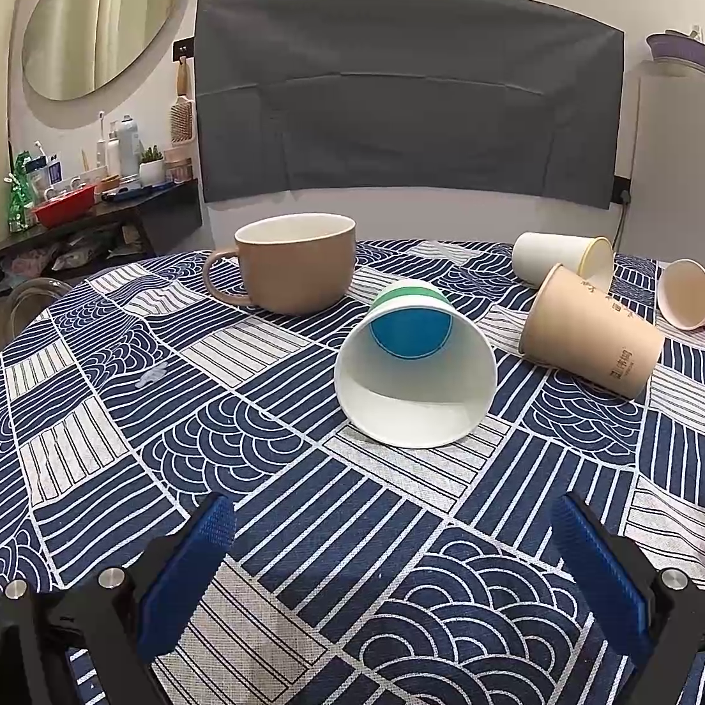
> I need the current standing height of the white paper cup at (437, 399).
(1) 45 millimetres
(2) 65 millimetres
2
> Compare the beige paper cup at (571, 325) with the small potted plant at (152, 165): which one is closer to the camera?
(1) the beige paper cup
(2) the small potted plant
1
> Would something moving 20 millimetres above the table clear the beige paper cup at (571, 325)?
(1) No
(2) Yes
1
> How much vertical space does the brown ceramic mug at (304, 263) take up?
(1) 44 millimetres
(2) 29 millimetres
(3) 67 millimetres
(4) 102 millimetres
3
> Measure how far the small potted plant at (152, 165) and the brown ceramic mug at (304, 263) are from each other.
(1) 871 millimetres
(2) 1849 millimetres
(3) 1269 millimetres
1
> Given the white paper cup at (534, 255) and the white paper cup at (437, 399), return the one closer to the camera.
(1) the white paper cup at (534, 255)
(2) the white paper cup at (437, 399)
2
